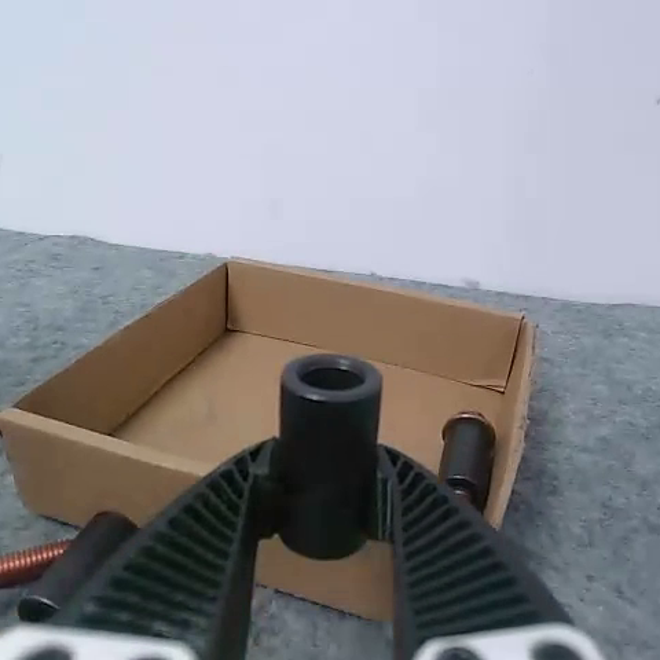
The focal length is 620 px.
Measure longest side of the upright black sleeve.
about 3.8 centimetres
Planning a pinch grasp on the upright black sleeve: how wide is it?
about 1.9 centimetres
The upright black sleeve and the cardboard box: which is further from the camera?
the cardboard box
